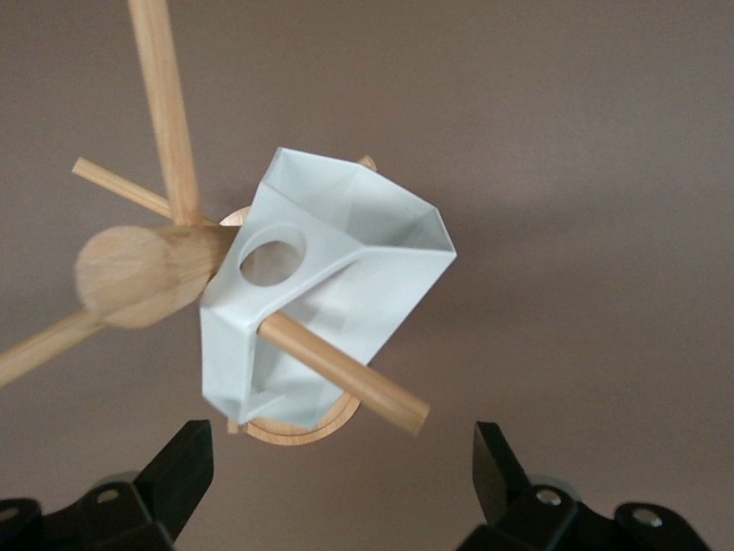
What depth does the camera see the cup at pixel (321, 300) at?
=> about 15.1 cm
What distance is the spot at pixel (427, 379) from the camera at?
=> about 42.1 cm
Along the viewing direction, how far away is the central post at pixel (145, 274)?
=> about 10.4 cm
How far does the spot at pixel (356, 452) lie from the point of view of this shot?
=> about 42.2 cm
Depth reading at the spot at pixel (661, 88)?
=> about 41.4 cm
